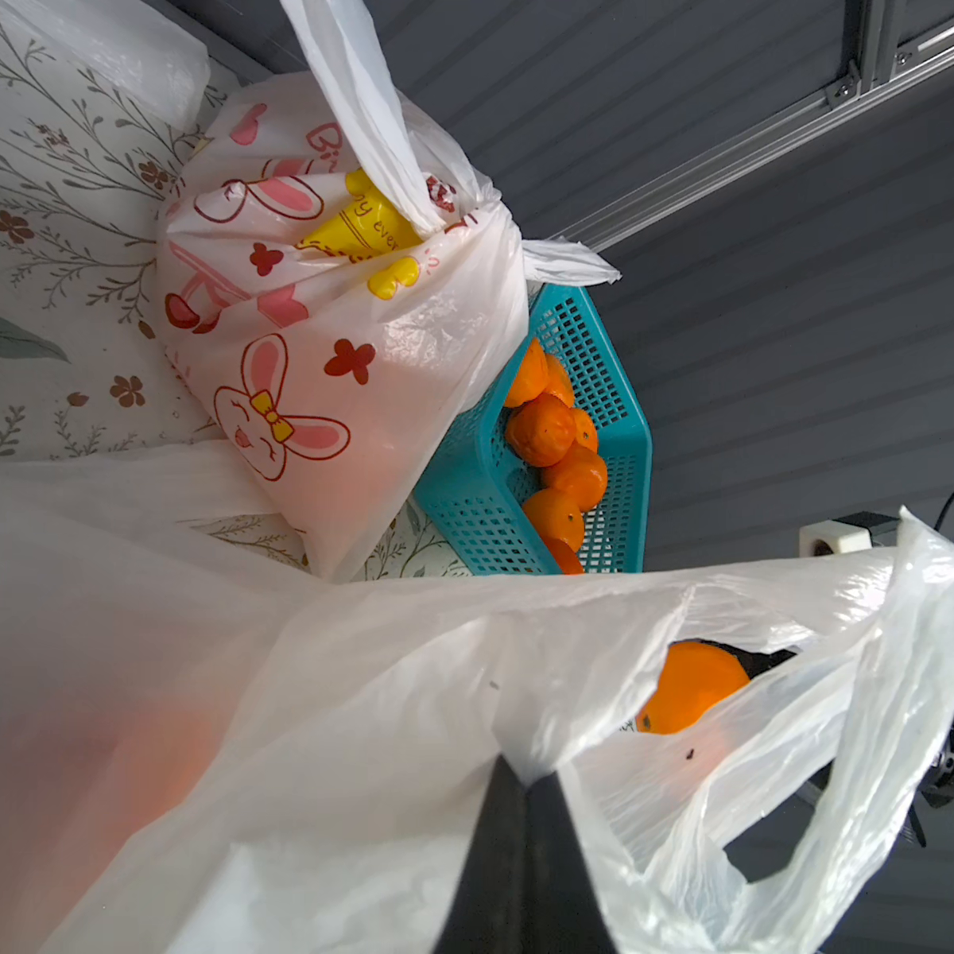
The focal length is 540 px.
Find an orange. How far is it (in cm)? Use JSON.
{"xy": [555, 514], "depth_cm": 53.8}
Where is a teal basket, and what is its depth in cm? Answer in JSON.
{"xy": [475, 485], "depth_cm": 38.6}
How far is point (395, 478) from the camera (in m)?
0.31
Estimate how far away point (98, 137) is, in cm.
29.2
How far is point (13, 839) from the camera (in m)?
0.20
